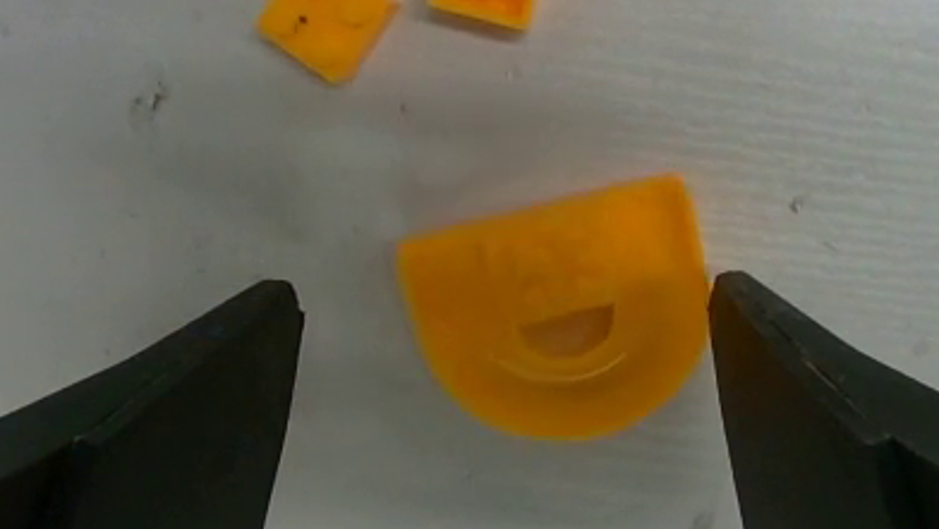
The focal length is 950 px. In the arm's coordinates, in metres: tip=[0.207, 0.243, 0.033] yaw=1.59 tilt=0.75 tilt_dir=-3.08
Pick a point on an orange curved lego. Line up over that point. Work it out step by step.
Orange curved lego: pixel (561, 312)
Where the gripper would land: (507, 284)
Gap right in the picture ≈ 0.009 m
Gap up in the picture ≈ -0.005 m
Picture right, in the arm's axes = (cos(yaw), sin(yaw)) = (cos(1.59), sin(1.59)) = (-0.019, 1.000)
Picture up, in the arm's axes = (-sin(yaw), cos(yaw)) = (-1.000, -0.019)
Move = gap right × picture right + gap up × picture up = 0.009 × (-0.019, 1.000) + (-0.005) × (-1.000, -0.019) = (0.005, 0.009) m
Goal = tip + move = (0.207, 0.243) + (0.005, 0.009) = (0.212, 0.252) m
Distance to move = √(0.005² + 0.009²) = 0.010 m
Lined up before moving (within 0.02 m)? 0.010 < 0.02, so yes
